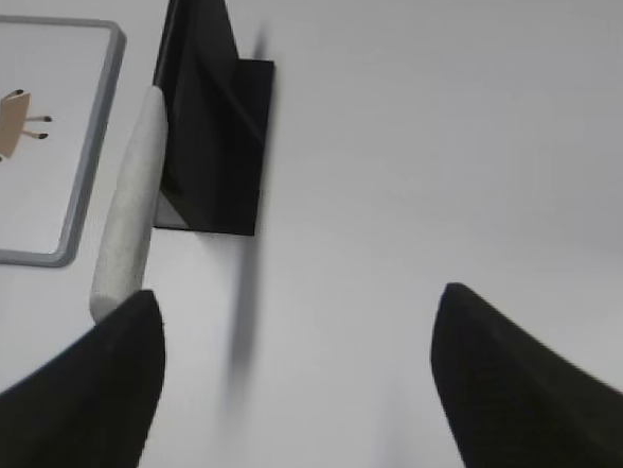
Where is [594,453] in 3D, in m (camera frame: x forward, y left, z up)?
(0.065, -0.034, -0.027)

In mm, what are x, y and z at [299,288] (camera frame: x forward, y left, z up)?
(381, 9, -40)

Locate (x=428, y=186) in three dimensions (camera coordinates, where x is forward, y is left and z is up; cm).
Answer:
(40.5, -9.1, 3.7)

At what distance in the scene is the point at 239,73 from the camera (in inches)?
17.14

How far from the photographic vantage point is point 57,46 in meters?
0.44

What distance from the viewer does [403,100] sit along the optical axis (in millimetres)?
429

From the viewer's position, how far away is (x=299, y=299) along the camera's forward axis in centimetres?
37.9

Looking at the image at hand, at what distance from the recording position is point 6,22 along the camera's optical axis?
451mm

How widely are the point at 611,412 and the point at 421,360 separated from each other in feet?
0.99

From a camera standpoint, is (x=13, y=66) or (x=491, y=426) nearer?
(x=491, y=426)

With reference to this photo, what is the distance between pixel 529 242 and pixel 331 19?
251 millimetres

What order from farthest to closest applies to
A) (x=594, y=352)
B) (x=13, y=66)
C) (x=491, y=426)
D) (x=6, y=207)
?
(x=13, y=66) → (x=6, y=207) → (x=594, y=352) → (x=491, y=426)

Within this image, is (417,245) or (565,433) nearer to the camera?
(565,433)

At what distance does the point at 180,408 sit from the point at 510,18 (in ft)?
1.36

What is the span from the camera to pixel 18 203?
39.8 cm

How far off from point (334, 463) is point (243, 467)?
6.0cm

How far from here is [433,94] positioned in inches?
16.95

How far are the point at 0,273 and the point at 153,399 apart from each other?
1.124ft

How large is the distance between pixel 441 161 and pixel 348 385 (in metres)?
0.19

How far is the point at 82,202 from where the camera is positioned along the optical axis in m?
0.40

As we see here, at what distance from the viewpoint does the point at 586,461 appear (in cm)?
6.6

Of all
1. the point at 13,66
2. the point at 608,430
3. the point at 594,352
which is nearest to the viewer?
the point at 608,430

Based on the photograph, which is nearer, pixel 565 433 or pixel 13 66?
pixel 565 433
